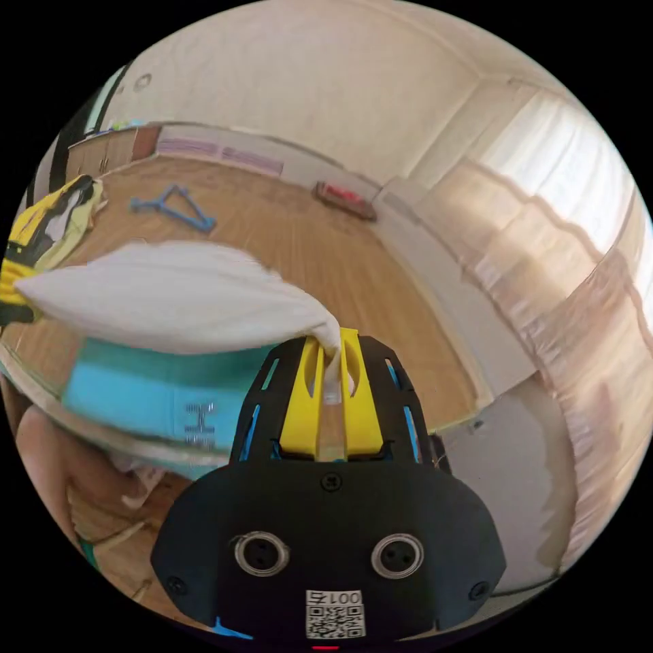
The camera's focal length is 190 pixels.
1. What's the depth of the spot at pixel 456,356 in this frame? [cm] Answer in JSON.
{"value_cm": 63.2}
2. What's the depth of the spot at pixel 479,230 in this frame? [cm] Answer in JSON.
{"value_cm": 73.7}
3. What's the depth of the spot at pixel 367,176 in this frame? [cm] Answer in JSON.
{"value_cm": 139.7}
4. What's the depth of the spot at pixel 369,249 in this frame? [cm] Answer in JSON.
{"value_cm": 93.2}
